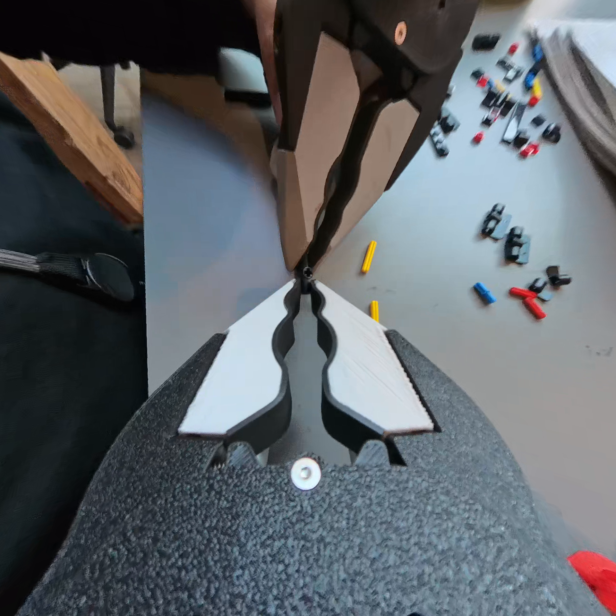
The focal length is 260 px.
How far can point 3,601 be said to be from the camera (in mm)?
97

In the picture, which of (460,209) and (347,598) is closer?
(347,598)

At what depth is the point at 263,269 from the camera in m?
0.172

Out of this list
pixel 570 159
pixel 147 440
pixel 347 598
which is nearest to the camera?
pixel 347 598

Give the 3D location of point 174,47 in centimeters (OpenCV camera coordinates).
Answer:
(-10.1, -19.7, 19.6)

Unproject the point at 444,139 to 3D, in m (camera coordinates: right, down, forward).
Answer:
(0.111, -0.137, 0.211)

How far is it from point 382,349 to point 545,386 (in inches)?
5.53

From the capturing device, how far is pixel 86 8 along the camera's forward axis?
0.175m

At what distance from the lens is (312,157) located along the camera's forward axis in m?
0.118

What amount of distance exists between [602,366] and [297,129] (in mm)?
225

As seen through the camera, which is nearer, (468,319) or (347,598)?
(347,598)

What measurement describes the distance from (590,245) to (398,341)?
204mm

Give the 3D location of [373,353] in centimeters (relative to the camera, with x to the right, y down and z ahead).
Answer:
(2.2, 1.5, 8.7)

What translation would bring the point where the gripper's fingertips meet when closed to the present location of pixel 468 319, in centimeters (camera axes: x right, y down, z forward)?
(10.5, 2.2, 1.4)

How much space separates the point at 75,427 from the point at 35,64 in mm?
892

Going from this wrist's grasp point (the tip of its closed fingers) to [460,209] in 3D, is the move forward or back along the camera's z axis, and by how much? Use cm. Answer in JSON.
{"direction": "forward", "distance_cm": 3.9}

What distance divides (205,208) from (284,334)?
0.436 feet

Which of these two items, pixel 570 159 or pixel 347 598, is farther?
pixel 570 159

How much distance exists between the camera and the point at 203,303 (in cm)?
16.4

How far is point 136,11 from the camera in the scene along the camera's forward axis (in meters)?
0.175

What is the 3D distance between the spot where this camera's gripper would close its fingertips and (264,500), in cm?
11.6

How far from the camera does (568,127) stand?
0.219 m

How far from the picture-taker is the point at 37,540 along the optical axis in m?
0.103

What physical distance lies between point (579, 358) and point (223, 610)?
0.222 metres

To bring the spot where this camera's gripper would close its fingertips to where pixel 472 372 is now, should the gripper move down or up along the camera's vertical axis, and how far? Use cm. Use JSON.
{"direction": "down", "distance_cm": 5.4}

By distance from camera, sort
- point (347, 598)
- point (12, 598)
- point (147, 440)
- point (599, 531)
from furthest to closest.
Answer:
point (599, 531) → point (12, 598) → point (147, 440) → point (347, 598)

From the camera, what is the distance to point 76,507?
114 millimetres
